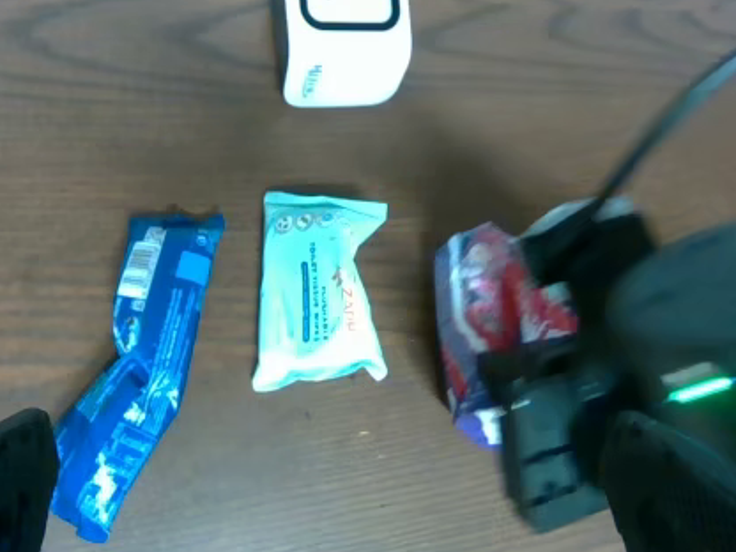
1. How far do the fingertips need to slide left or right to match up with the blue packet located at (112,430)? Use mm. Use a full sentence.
To line the gripper up with the blue packet located at (112,430), it needs to move 114 millimetres to the left.
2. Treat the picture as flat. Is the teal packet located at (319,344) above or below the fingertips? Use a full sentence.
The teal packet located at (319,344) appears above the fingertips in the picture.
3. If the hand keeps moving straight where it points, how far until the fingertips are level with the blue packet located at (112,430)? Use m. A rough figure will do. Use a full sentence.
The along-axis distance from the fingertips to the blue packet located at (112,430) works out to 0.16 metres.
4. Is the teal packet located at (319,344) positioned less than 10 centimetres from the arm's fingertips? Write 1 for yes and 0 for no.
0
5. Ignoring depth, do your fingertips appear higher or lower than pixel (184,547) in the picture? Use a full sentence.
The fingertips are higher in the picture.
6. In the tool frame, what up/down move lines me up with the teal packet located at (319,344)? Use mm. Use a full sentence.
The gripper's vertical error to the teal packet located at (319,344), expressed in its own frame, is 134 millimetres down.
